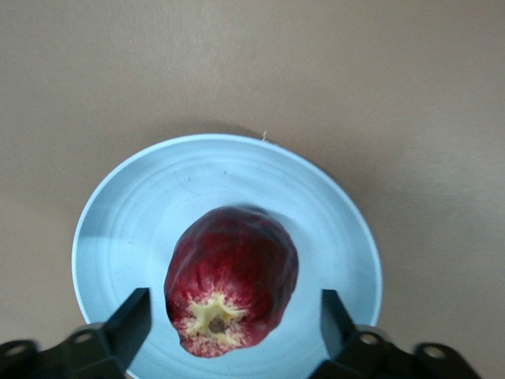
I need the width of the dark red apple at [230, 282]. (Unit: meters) Roughly 0.072m.
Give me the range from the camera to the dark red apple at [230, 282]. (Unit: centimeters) Roughly 13.3cm.
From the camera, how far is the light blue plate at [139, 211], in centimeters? Roughly 20.7cm.
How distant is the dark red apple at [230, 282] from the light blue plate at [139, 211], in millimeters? Roughly 104mm.
